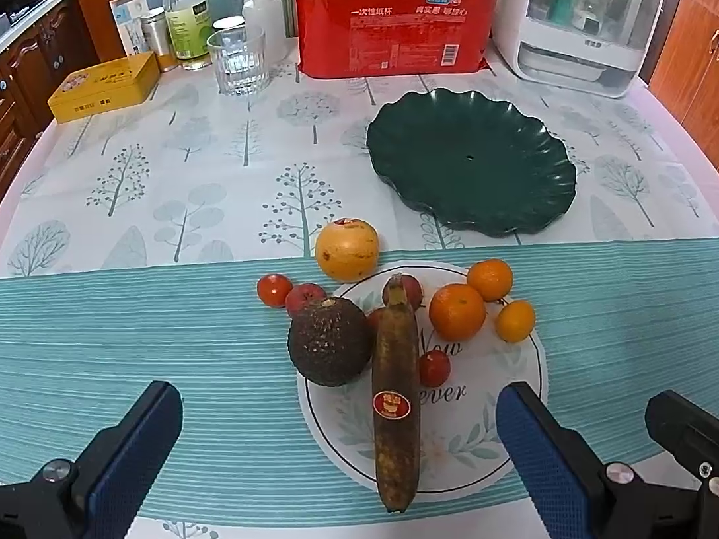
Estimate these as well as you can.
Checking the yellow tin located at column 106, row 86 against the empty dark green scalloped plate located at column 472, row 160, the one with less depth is the empty dark green scalloped plate.
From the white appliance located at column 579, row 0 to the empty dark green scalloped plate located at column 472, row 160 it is 36.3 cm.
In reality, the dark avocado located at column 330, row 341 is 5.6 cm wide.
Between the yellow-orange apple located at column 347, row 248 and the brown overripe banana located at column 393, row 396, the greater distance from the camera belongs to the yellow-orange apple.
